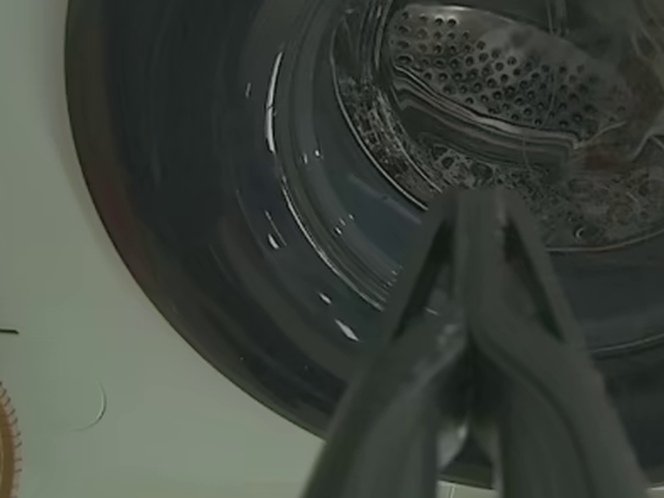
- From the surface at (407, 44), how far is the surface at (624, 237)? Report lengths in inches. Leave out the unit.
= 7.1
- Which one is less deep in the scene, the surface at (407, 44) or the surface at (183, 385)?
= surface at (407, 44)
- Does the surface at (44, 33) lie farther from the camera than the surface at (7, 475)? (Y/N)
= N
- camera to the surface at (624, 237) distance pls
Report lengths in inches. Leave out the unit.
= 19.3
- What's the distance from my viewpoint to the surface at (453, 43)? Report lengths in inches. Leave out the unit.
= 17.4
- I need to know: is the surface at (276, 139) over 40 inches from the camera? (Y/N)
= N
